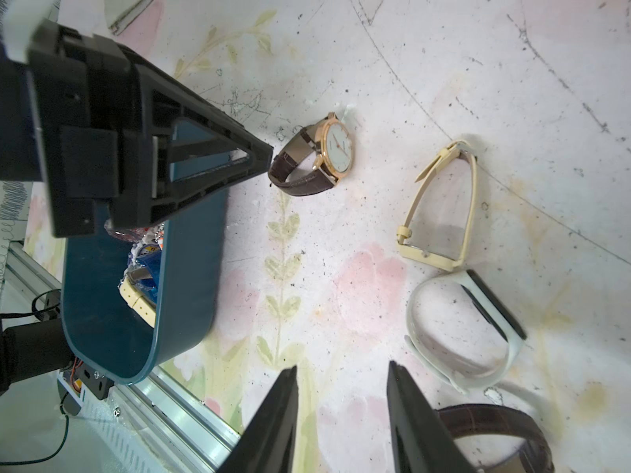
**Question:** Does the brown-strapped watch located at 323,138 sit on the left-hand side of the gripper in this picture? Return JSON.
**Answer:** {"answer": true}

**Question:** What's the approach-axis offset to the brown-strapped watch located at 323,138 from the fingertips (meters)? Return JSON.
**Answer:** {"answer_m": 0.132}

